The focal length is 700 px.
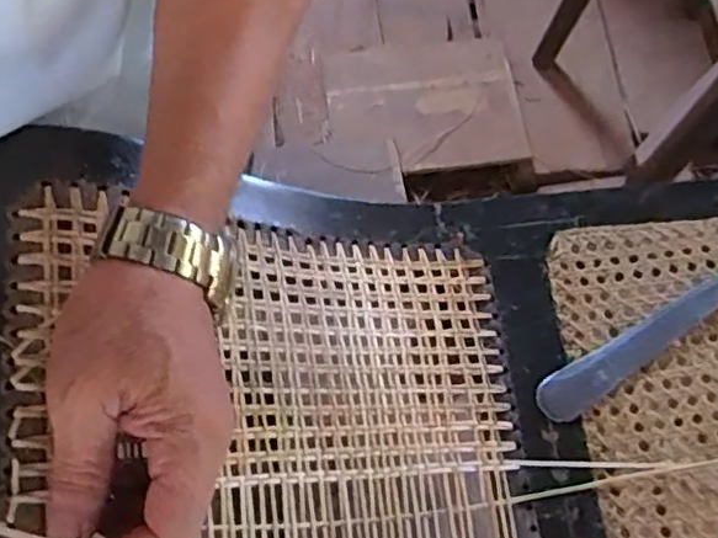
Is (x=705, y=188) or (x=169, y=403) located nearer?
(x=169, y=403)

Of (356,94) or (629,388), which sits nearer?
(629,388)

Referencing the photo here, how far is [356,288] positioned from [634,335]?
0.625 ft

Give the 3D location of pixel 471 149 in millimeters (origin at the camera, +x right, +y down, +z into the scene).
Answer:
(218, -235, 1455)

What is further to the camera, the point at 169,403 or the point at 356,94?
the point at 356,94

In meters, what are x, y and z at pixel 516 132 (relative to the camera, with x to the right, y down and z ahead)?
(0.314, -0.274, 1.495)

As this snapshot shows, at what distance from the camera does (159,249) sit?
11.08 inches

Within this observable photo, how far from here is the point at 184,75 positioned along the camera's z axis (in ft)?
0.985

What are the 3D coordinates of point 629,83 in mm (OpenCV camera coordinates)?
(548, -375, 1536)

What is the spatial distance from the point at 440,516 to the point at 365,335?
0.119m

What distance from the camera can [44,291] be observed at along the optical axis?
0.327 metres

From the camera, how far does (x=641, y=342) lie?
1.580 ft

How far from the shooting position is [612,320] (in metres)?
0.484

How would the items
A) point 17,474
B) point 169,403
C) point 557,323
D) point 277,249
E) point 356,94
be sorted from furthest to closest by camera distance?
point 356,94, point 557,323, point 277,249, point 17,474, point 169,403

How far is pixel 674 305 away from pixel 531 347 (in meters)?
0.102

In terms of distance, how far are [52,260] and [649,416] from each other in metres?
0.377

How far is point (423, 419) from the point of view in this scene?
43.2 cm

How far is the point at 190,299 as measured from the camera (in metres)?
0.287

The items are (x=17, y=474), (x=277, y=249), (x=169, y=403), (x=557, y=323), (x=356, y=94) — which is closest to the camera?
(x=169, y=403)

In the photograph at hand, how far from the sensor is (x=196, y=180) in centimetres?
29.0

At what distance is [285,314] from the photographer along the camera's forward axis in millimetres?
413

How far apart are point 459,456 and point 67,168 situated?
0.932 feet

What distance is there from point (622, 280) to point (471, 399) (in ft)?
0.460
